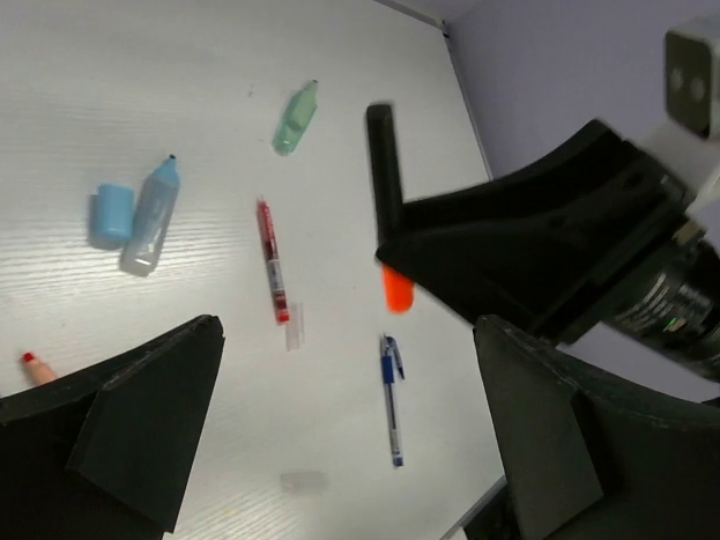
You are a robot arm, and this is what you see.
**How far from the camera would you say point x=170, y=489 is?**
0.110m

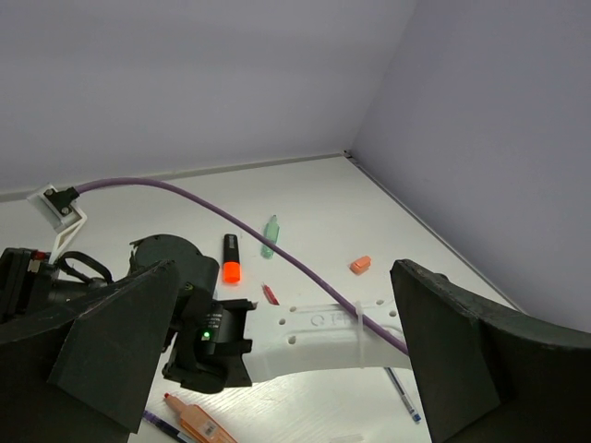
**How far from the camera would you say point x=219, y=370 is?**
0.323m

